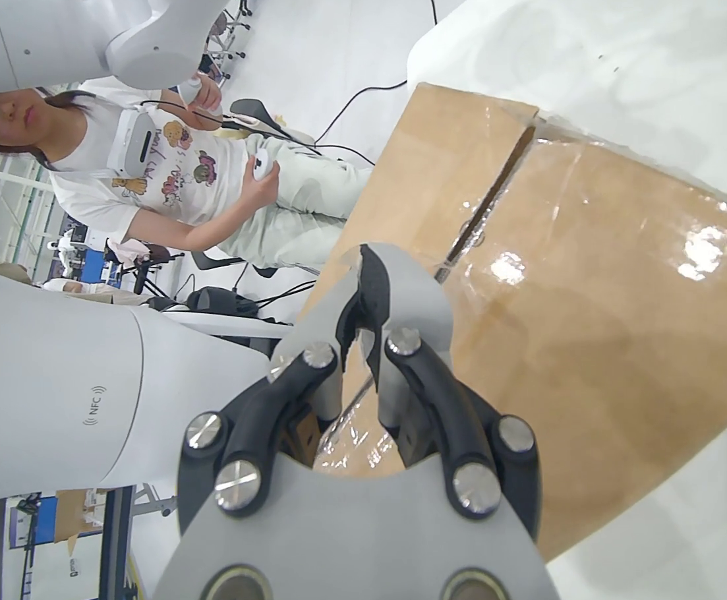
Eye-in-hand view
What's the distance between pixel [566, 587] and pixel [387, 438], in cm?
Around 18.5 centimetres.
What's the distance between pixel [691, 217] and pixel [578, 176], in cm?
Around 4.4 centimetres.
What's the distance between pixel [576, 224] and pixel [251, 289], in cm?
Around 222.0 centimetres.
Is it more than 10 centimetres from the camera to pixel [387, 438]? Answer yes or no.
Yes.
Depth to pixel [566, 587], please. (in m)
Around 0.225 metres.
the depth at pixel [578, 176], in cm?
Around 12.5 centimetres.
